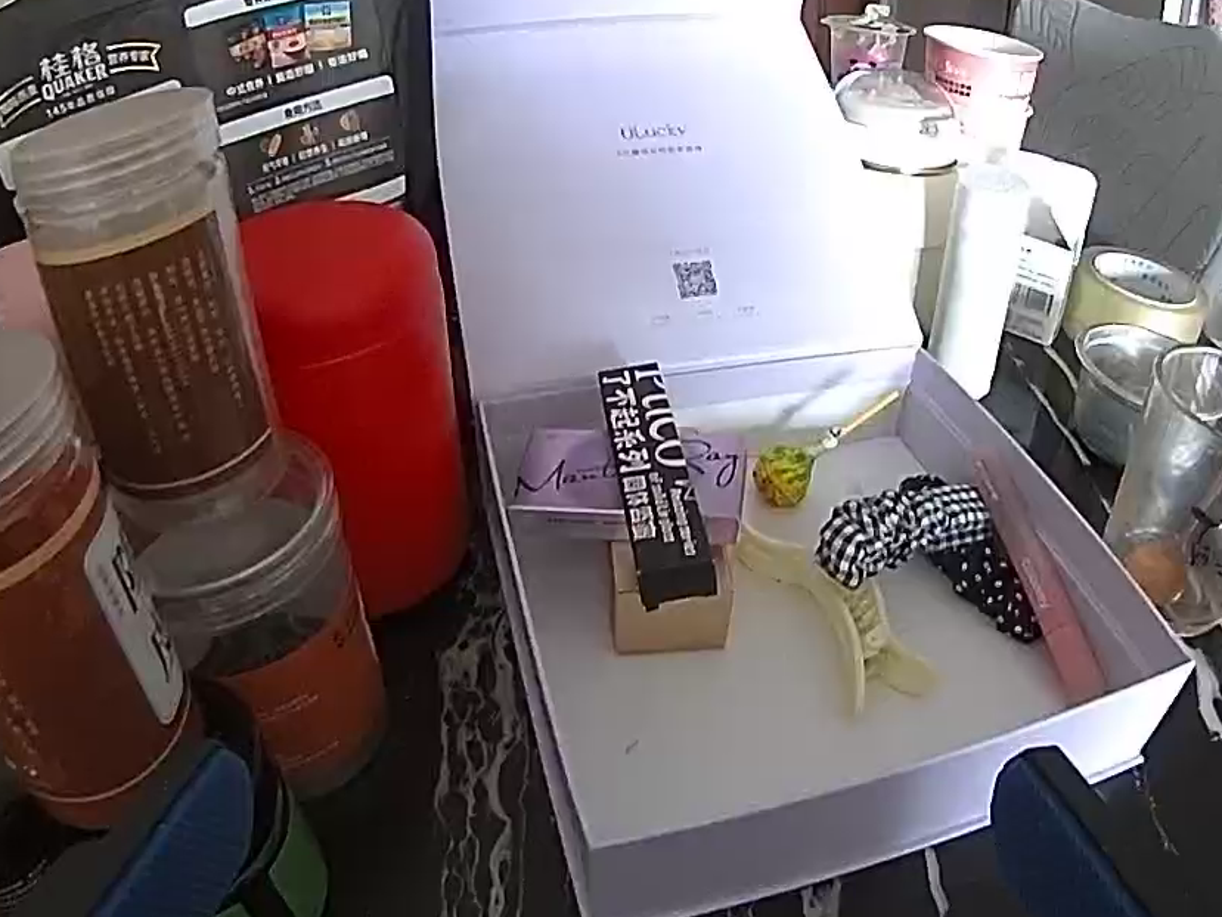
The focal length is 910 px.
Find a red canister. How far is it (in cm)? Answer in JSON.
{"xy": [341, 281], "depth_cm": 29.6}
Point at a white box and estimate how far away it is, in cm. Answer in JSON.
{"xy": [636, 121], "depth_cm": 44.8}
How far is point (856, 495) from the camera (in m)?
0.428
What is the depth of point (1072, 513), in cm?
33.6
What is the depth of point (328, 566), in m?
0.267
